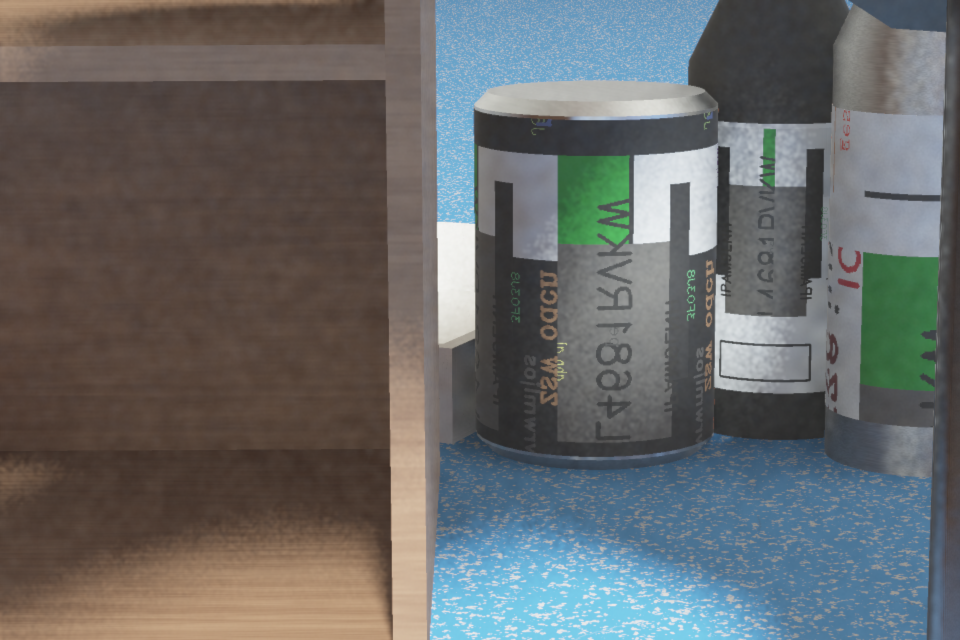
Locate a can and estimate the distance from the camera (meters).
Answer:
[595, 272], 0.683 meters

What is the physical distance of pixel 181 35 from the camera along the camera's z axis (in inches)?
20.60

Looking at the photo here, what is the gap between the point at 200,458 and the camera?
0.69 m

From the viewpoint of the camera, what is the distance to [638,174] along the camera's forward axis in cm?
67.9

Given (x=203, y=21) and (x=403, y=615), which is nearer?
(x=403, y=615)

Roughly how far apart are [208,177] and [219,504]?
102mm

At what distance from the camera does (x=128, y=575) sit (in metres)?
0.57

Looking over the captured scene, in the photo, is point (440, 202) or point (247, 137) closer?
point (247, 137)

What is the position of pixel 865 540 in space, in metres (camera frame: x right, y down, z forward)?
(0.103, 0.059, 0.625)

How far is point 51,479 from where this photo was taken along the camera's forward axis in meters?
0.66

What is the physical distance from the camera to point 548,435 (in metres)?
0.70

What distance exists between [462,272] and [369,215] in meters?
0.29

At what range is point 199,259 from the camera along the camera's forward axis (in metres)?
0.68

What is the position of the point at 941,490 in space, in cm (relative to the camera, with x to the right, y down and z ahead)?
(7.3, 2.7, 36.9)

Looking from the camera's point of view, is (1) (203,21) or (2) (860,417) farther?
(2) (860,417)

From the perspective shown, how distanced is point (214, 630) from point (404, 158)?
118 mm

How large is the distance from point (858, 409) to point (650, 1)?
93.82 inches

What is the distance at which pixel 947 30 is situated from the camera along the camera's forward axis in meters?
0.36
